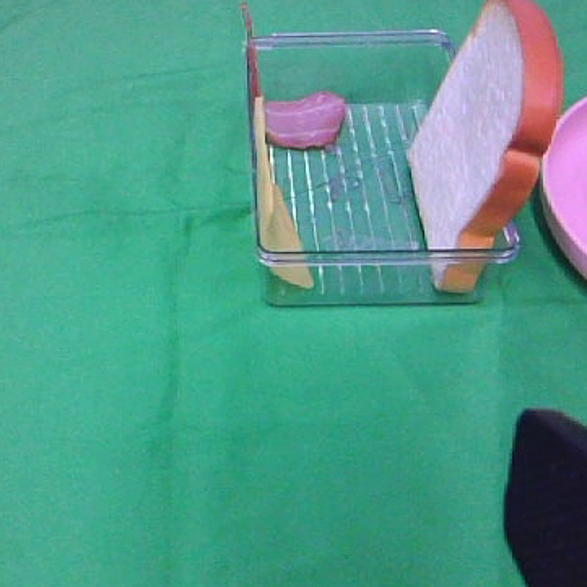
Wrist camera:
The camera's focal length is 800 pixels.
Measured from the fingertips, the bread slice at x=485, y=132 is 323 mm away.
